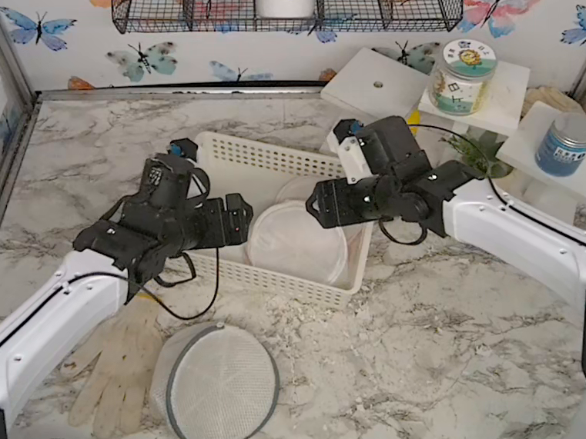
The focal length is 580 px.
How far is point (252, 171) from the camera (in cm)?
108.8
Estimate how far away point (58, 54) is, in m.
1.202
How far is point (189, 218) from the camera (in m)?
0.726
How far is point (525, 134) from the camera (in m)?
0.965
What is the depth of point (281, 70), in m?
1.260
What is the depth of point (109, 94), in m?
1.277
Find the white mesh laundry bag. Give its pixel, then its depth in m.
(223, 387), 0.808 m
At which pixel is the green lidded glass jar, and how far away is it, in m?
(460, 82), 0.841 m
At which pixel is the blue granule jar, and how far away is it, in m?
(562, 147), 0.859 m
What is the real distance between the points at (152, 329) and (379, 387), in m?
0.357
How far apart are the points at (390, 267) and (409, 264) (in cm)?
3.5
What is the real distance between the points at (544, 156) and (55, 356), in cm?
74.1
